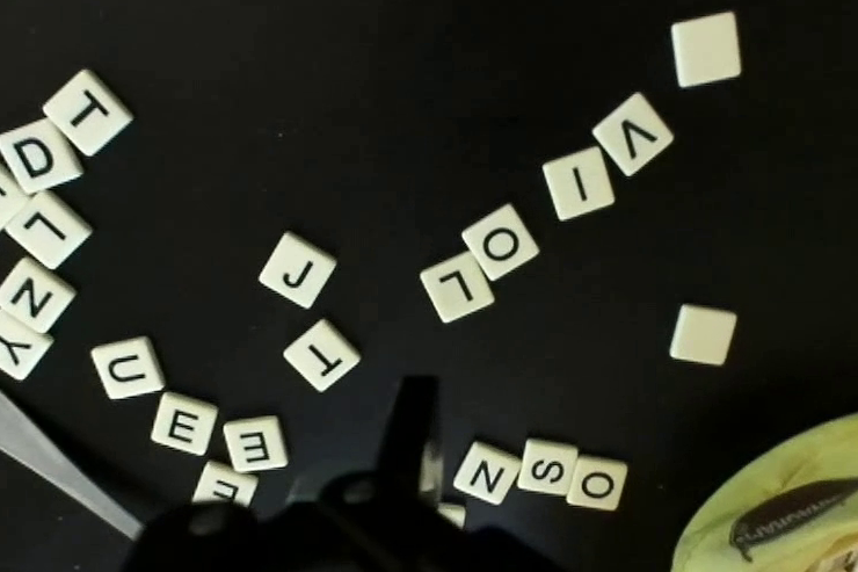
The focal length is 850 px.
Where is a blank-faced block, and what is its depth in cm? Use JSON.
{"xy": [704, 333], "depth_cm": 28.9}
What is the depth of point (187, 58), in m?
0.253
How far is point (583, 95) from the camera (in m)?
0.261
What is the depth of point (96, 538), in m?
0.310
